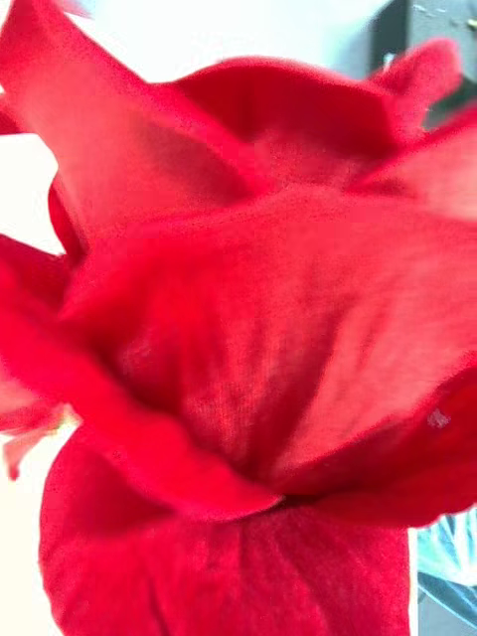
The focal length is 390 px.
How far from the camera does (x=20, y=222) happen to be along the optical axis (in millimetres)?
264

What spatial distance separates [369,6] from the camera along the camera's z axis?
5.070 feet

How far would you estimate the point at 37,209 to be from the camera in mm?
271

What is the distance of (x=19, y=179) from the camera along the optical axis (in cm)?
26.5
